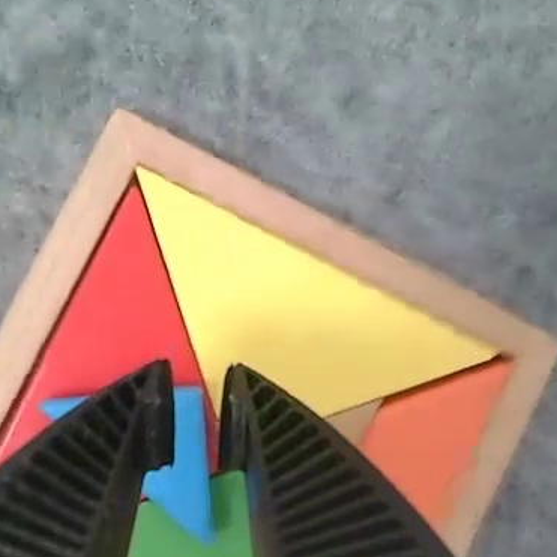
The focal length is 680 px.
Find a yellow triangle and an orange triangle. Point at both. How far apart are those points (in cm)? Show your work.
Yellow triangle: pixel (264, 307), depth ≈ 16.2 cm
Orange triangle: pixel (421, 439), depth ≈ 16.5 cm
Gap across the image ≈ 4.9 cm
Depth gap = 16.5 - 16.2 = 0.3 cm
Total distance = sqrt(gap across the image^2 + depth gap^2) = sqrt(4.9^2 + 0.3^2) = 4.9 cm
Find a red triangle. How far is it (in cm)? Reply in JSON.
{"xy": [120, 322], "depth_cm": 15.8}
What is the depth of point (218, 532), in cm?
15.9
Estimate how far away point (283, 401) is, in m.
0.119
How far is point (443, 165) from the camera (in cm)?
17.7
